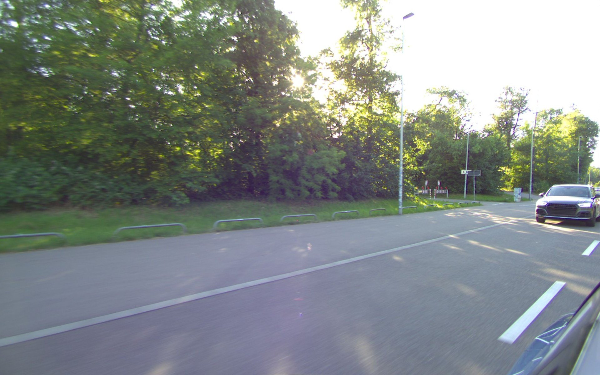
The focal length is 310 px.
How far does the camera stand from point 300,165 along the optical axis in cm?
1714

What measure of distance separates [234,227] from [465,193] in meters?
33.9

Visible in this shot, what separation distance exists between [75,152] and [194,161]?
15.7 feet

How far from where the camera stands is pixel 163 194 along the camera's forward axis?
13.0m

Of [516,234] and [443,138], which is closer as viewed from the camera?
[516,234]

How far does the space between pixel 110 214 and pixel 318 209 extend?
9809 millimetres

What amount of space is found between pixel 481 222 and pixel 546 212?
309 cm

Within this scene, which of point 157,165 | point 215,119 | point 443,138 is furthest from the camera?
point 443,138

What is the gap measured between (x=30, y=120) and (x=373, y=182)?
60.0 feet

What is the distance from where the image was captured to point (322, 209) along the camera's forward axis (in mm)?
17013

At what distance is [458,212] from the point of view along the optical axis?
58.1 ft

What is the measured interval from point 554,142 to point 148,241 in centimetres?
6377

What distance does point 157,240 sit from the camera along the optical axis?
323 inches

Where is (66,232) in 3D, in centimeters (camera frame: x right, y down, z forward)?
(-639, 129, 864)

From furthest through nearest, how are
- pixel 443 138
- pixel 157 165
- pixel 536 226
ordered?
pixel 443 138, pixel 157 165, pixel 536 226

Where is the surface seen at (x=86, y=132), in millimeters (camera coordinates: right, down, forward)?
(-7724, -1840, 11447)

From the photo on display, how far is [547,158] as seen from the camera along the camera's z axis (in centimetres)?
5035

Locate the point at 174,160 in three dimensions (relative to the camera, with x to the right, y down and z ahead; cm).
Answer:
(-523, -98, 1332)

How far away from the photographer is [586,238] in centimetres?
901

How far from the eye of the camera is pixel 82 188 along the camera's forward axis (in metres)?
11.8

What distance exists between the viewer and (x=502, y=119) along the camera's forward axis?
71.1 meters

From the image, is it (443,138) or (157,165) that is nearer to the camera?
(157,165)

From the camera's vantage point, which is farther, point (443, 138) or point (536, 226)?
point (443, 138)
